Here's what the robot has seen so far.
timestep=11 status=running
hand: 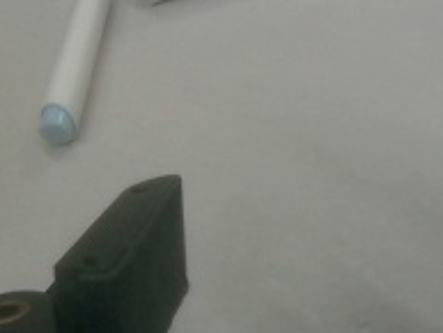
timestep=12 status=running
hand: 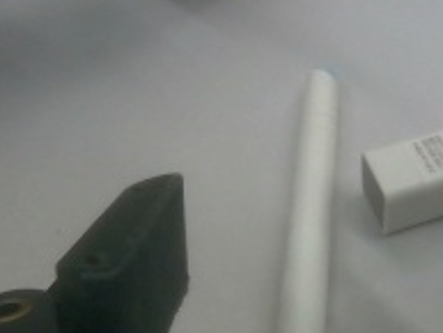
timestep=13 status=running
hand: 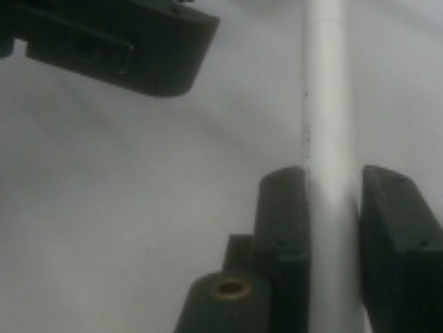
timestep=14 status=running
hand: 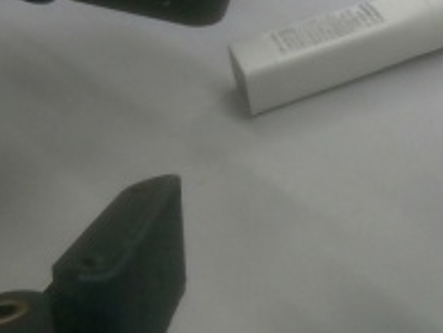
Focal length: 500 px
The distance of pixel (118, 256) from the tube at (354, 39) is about twelve centimetres.
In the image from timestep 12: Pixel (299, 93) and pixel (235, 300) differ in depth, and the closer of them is pixel (235, 300).
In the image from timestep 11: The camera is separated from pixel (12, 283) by fourteen centimetres.
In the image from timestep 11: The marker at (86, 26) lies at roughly twenty centimetres from the camera.
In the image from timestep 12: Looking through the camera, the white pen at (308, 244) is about fourteen centimetres away.
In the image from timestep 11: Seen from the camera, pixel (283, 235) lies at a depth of fourteen centimetres.
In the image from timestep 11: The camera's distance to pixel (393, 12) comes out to twenty centimetres.
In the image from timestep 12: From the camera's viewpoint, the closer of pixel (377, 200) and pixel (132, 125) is pixel (377, 200).
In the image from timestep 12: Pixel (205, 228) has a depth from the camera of sixteen centimetres.
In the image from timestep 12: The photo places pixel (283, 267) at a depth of fourteen centimetres.
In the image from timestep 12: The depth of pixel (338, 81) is twenty centimetres.
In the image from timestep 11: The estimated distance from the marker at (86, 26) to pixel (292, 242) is twelve centimetres.
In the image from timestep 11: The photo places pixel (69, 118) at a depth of seventeen centimetres.
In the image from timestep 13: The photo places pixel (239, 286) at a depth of seven centimetres.
